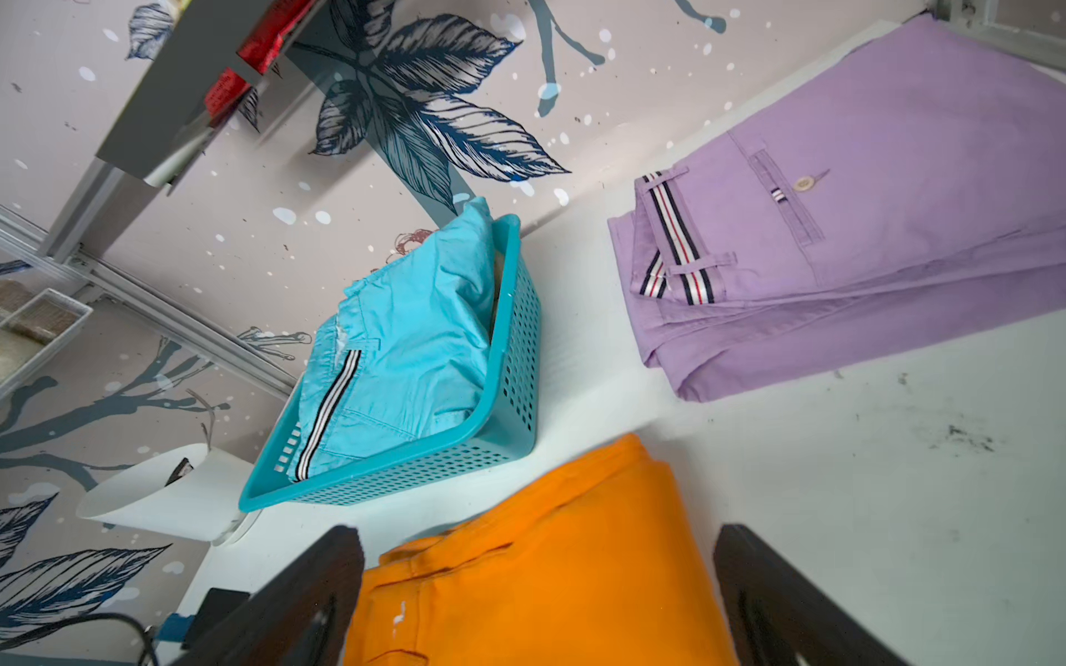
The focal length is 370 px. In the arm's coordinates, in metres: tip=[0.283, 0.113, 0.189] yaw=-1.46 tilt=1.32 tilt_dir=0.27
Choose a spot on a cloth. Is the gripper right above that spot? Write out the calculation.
Cloth: at (572, 576)
Spot straight below the gripper: (699, 644)
Gap right in the image ≈ -0.065 m
Gap up in the image ≈ 0.036 m
Image right, in the arm's axes = (cos(yaw), sin(yaw)) = (cos(-1.46), sin(-1.46)) = (0.111, -0.994)
Image up, in the arm's axes = (-sin(yaw), cos(yaw)) = (0.994, 0.111)
Move = gap right × image right + gap up × image up = -0.065 × (0.111, -0.994) + 0.036 × (0.994, 0.111) = (0.029, 0.069) m
New position = tip + move = (0.283, 0.113) + (0.029, 0.069) = (0.312, 0.182) m
Length of the move = √(0.029² + 0.069²) = 0.075 m
Lined up (within 0.02 m)? 0.075 ≥ 0.02, so no
